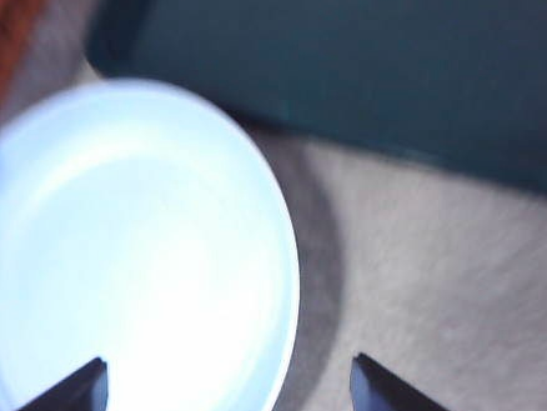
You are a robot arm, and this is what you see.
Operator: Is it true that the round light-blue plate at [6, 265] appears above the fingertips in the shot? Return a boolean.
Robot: True.
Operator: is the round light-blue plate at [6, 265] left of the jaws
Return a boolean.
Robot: true
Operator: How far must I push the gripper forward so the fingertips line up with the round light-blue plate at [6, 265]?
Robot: The round light-blue plate at [6, 265]: 17.6 centimetres.
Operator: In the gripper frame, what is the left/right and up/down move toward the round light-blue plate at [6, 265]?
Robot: It's 12.0 centimetres to the left and 5.2 centimetres down in the gripper's frame.
